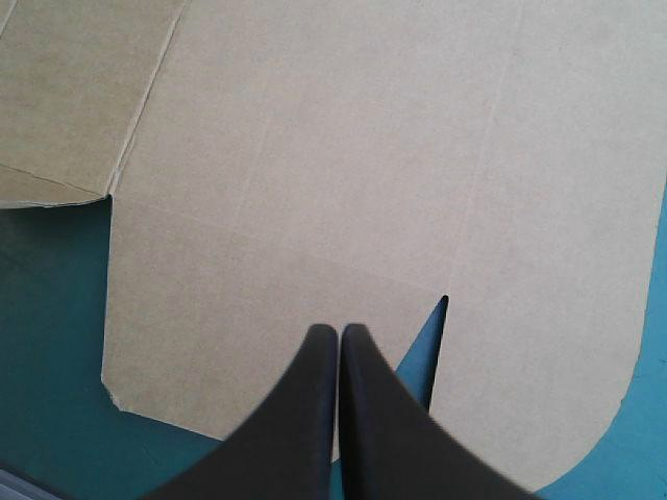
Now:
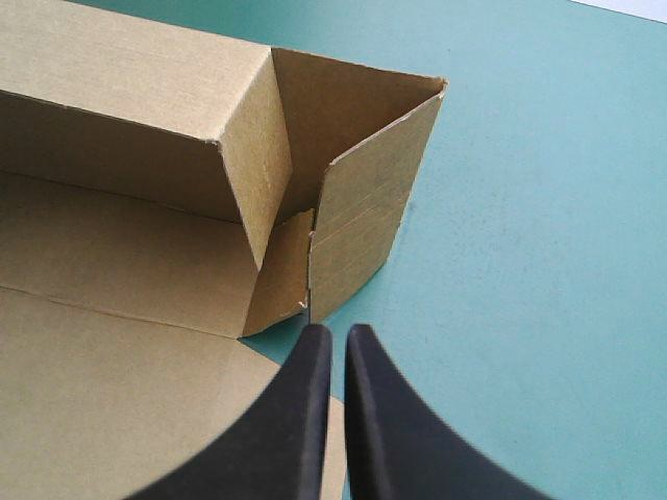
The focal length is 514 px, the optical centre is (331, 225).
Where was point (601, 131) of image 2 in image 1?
out of view
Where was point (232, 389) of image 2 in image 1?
[341, 185]
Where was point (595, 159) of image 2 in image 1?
out of view
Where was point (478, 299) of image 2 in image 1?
out of view
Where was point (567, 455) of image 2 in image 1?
out of view
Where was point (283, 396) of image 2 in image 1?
on the gripper
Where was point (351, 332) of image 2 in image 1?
on the gripper
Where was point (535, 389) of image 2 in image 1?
out of view
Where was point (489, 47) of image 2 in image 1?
out of view
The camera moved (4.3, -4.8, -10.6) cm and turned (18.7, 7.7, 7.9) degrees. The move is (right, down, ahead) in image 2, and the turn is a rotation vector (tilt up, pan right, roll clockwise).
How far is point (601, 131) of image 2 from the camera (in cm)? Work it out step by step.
Match in image 1: out of view, so can't triangulate
Depth ≈ 53.5 cm
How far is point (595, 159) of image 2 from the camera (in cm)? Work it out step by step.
Match in image 1: out of view, so can't triangulate
Depth ≈ 51.6 cm
